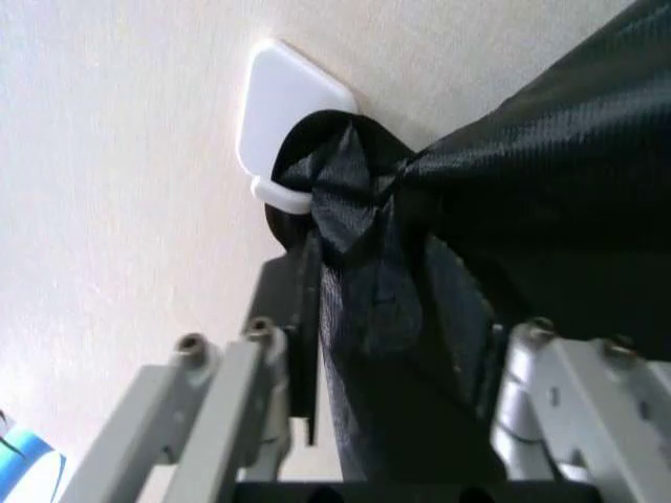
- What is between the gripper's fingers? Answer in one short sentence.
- Black, wrinkled, flexible material is between the gripper's fingers.
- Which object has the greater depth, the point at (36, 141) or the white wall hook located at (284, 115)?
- The point at (36, 141)
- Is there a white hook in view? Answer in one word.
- Yes
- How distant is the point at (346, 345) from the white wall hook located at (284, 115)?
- 7.9 cm
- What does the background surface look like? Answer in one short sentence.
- It is a plain, pale, off-white surface.
